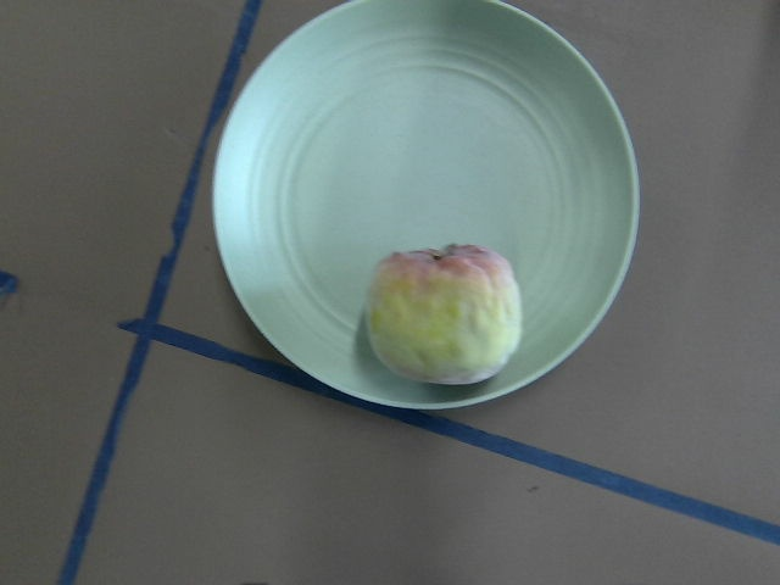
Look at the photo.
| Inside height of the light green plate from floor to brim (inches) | 1.0 in |
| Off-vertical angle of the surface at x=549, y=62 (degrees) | 49 deg |
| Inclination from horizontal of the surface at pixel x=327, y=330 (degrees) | 28 deg |
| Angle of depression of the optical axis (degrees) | 84 deg |
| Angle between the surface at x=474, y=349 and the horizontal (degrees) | 20 deg |
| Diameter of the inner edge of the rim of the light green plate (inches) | 8.5 in |
